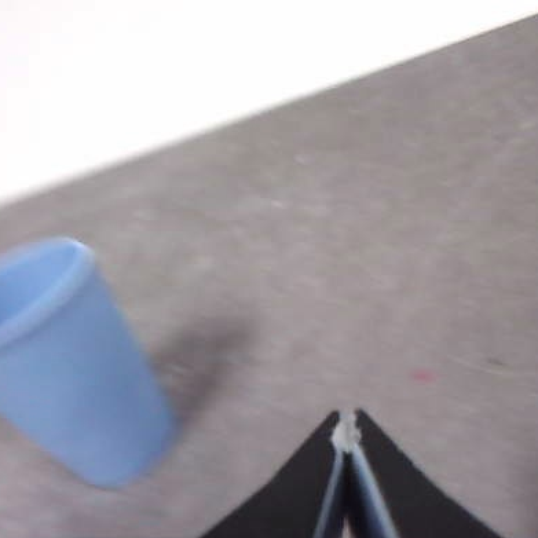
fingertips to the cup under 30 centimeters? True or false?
True
